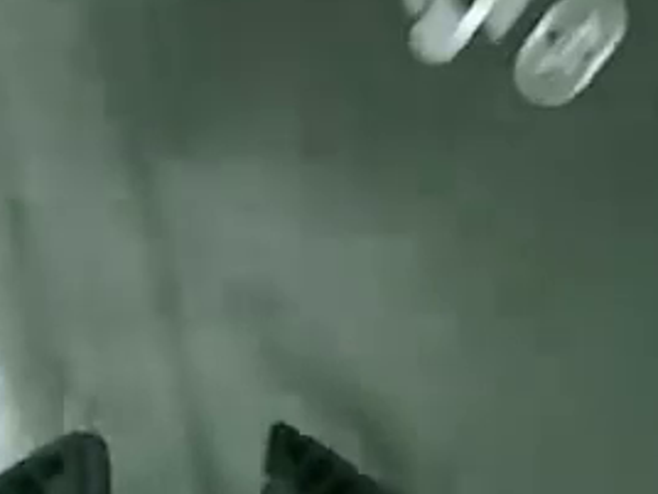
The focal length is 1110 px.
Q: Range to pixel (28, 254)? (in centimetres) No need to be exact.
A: Its depth is about 18 cm.
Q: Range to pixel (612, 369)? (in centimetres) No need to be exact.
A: Its depth is about 19 cm.
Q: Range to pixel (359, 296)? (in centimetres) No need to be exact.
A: Its depth is about 18 cm.
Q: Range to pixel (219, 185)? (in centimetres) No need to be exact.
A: Its depth is about 18 cm.
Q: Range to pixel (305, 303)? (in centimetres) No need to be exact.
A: Its depth is about 18 cm.
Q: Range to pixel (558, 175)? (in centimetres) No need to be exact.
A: Its depth is about 19 cm.
